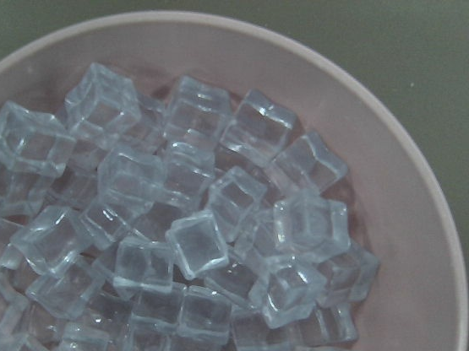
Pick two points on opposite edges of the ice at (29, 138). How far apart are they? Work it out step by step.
Physical size ≈ 2.6 cm
Endpoints: (20, 171), (38, 112)
Apparent size = √((38 - 20)² + (171 - 112)²) = 62 px
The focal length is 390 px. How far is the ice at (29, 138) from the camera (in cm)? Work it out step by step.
Distance = focal length × physical size / apparent size = 390 × 2.6 / 62 = 16.4 cm
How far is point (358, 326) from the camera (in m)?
0.190
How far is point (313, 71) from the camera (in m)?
0.159
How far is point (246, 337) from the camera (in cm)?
19.0
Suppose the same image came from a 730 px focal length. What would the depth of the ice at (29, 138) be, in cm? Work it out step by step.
Distance = focal length × physical size / apparent size = 730 × 2.6 / 62 = 30.6 cm
